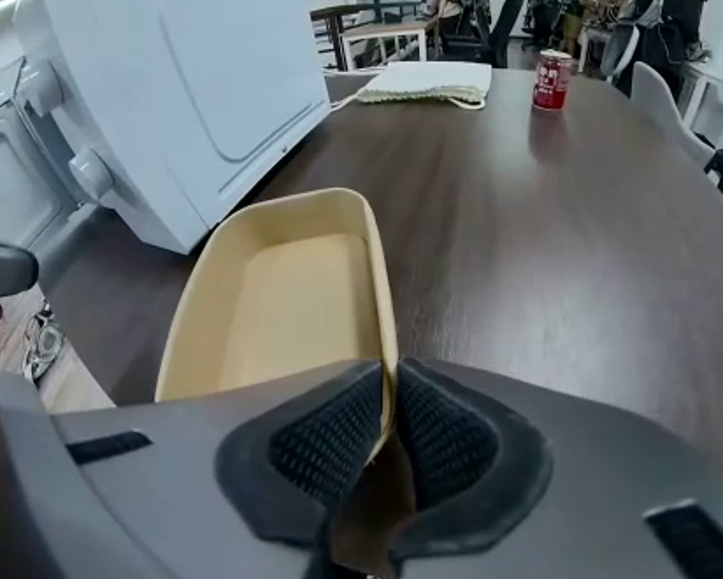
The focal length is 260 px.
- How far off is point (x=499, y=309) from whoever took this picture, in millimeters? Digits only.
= 150
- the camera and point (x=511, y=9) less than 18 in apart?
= Nope.
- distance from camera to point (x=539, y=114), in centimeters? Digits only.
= 27.4
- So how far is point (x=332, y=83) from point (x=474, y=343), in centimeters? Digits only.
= 62.7
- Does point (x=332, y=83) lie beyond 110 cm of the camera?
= Nope.
